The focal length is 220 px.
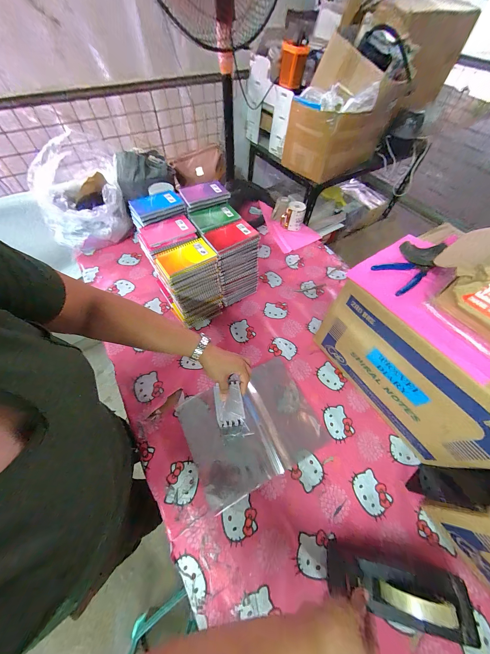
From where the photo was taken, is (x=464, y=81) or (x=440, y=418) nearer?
(x=440, y=418)

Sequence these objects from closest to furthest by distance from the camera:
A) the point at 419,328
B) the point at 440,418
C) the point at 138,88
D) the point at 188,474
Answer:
the point at 419,328, the point at 440,418, the point at 188,474, the point at 138,88

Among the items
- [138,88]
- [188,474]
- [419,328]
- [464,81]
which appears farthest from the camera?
[464,81]

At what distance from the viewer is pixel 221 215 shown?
0.67m

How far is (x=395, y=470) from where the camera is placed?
52.7cm

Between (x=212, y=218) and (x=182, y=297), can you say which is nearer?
(x=182, y=297)

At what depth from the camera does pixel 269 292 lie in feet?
2.67

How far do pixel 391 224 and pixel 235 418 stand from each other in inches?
66.41

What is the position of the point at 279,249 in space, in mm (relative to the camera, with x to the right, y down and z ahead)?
(146, -324, 934)

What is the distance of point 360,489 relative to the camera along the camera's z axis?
508 millimetres

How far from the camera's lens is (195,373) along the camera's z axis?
63.7 cm

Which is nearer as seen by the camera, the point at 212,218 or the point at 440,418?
the point at 440,418

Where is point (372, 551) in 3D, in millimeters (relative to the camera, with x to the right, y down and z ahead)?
(253, 446, 443)

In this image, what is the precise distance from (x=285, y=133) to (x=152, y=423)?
1168 millimetres

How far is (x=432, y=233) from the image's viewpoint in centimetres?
51.9

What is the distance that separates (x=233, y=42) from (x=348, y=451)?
1110mm

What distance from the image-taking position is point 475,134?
1.09 metres

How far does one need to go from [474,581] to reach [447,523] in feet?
0.37

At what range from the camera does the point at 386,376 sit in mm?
501

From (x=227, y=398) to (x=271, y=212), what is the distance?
3.026ft

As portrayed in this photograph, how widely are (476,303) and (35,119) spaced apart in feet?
4.10

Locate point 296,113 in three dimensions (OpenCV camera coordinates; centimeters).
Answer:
(18.3, -75.2, 78.6)

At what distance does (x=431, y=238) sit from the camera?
1.684 ft
